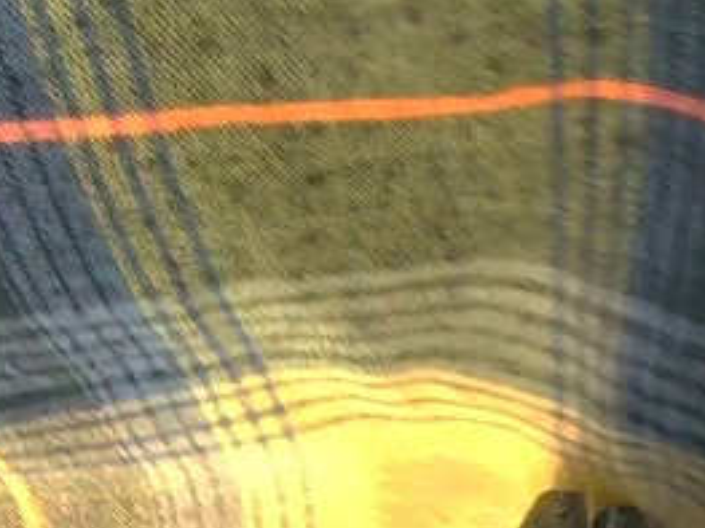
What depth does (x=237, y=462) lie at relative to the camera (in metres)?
0.14

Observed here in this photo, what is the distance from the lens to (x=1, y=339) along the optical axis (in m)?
0.13

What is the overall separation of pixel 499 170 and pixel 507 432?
3.5cm

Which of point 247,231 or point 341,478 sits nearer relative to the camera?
point 247,231

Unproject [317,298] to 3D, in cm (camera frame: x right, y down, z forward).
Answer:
(-0.3, 0.4, 12.5)

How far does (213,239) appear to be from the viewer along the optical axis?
12.1 centimetres

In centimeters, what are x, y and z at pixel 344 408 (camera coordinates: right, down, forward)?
(0.0, 1.7, 13.6)

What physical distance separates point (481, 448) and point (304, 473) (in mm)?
22

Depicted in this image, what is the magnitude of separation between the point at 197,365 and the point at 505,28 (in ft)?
0.17

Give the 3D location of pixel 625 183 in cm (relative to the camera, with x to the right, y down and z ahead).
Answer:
(2.6, -0.8, 10.7)

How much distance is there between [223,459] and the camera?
0.468 ft

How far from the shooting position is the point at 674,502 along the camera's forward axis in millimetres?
123

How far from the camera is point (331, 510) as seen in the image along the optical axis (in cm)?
14.6

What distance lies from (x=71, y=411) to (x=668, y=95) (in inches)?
2.99

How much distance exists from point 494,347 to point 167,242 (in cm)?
3.5

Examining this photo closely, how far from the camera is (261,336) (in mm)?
129

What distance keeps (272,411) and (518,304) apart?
3.4cm

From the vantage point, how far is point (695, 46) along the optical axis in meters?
0.10

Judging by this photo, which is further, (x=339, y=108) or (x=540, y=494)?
(x=540, y=494)

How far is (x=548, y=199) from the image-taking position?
112 mm
